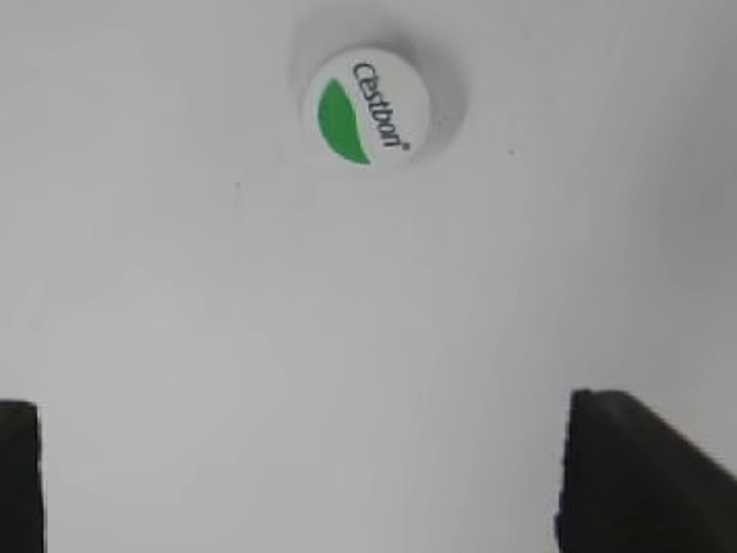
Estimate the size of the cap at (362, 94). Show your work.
Actual size ≈ 2.8 cm
Endpoints: (339, 54), (401, 162)
Size in pixels = sqrt((401 - 339)^2 + (162 - 54)^2) = 125 px
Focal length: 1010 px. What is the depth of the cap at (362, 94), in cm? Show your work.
Distance from the camera = focal length * actual size / size in pixels = 1010 * 2.8 / 125 = 22.6 cm
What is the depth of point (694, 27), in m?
0.230
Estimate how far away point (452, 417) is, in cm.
25.5
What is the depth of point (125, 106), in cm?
24.0
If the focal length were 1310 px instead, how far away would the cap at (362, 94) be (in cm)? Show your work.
Distance from the camera = focal length * actual size / size in pixels = 1310 * 2.8 / 125 = 29.3 cm
